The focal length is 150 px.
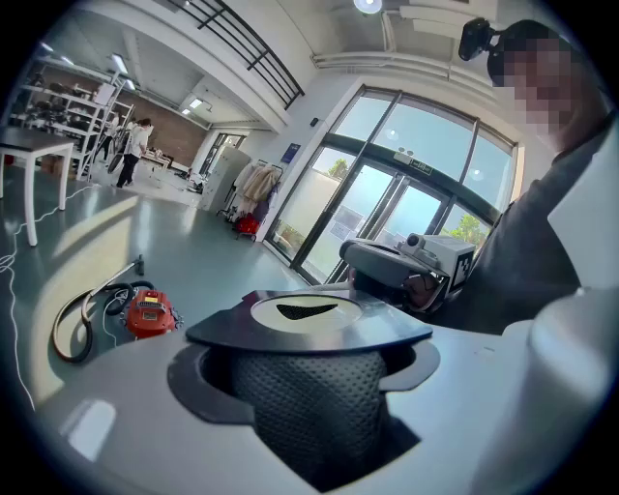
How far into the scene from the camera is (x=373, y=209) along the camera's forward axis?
204.0 cm

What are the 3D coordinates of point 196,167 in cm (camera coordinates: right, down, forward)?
(-487.0, -338.2, 497.6)

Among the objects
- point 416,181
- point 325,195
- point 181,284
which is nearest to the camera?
point 181,284

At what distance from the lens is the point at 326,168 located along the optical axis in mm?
2492

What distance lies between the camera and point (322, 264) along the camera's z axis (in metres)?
2.376

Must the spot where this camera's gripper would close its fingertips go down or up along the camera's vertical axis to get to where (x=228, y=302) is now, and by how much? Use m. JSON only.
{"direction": "down", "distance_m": 0.468}

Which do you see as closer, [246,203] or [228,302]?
[228,302]

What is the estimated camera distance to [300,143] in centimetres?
244.2

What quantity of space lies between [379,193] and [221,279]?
7.801 feet

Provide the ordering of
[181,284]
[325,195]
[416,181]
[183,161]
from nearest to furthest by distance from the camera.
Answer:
[181,284] → [416,181] → [325,195] → [183,161]

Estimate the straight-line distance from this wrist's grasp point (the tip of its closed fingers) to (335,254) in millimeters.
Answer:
2217

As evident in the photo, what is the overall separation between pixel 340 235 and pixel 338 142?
5.696ft

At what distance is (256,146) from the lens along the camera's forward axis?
3049mm

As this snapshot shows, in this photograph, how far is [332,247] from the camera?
2321mm

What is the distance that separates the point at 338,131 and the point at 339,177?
107.7 centimetres

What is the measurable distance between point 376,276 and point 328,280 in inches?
86.68

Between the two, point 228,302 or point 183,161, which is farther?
point 183,161

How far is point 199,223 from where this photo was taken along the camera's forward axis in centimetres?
208.4

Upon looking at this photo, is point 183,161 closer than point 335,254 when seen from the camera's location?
No

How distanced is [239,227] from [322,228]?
4.786 feet

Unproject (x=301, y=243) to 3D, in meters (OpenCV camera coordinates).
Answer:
(-0.147, -0.047, 2.596)

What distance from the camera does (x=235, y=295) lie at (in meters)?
1.331

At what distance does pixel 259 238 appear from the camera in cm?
281.9

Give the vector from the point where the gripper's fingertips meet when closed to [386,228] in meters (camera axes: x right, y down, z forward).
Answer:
(1.102, -0.301, 1.861)

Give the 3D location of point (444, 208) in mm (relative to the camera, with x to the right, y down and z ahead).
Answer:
(1843, -513, 1555)

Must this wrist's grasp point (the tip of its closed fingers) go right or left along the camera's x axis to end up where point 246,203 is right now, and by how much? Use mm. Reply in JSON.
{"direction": "left", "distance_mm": 1116}

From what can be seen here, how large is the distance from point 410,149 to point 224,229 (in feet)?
11.252
